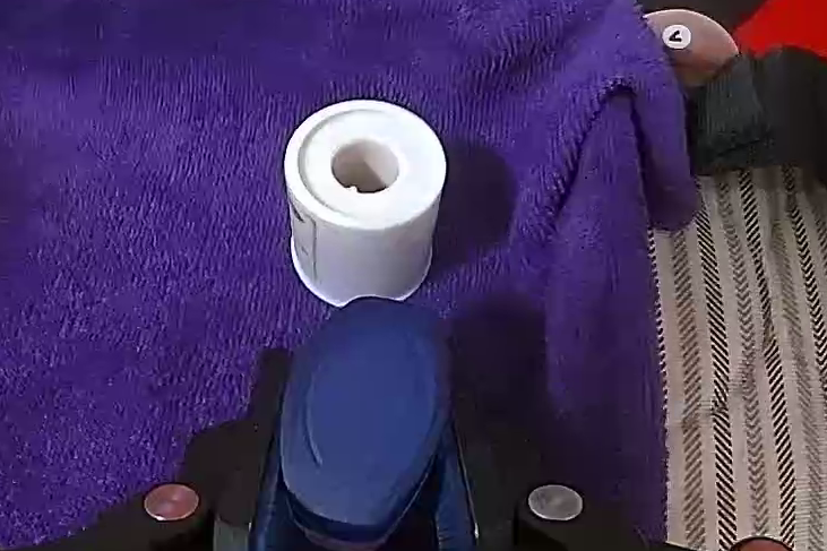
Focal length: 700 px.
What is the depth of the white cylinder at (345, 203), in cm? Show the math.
True size ≈ 2.7 cm
Opposite edges: (289, 209), (442, 193)
Size in pixels = √((442 - 289)² + (209 - 193)²) = 154 px
Distance from the camera = focal length × true size / size in pixels = 700 × 2.7 / 154 = 12.3 cm
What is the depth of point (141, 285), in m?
0.141
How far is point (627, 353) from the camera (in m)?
0.104
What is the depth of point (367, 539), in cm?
8.5
